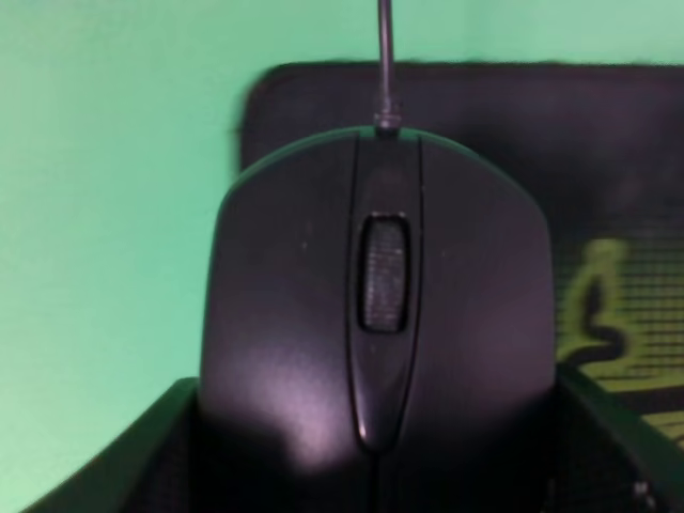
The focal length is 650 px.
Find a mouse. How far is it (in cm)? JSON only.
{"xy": [379, 310], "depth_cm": 10.1}
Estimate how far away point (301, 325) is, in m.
0.101
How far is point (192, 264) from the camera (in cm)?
20.6
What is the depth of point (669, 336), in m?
0.203
